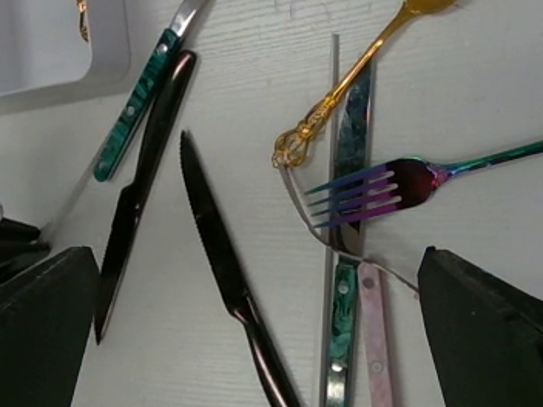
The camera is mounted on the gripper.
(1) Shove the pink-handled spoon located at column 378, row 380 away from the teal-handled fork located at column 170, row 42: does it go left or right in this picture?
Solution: Right
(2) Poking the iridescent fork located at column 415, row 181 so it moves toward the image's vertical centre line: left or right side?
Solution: Right
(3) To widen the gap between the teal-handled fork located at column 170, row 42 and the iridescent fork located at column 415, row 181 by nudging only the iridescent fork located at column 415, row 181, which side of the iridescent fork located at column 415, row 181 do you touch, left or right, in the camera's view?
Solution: Left
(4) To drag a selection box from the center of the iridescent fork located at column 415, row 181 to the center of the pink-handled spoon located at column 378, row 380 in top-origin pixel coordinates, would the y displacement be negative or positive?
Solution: Positive
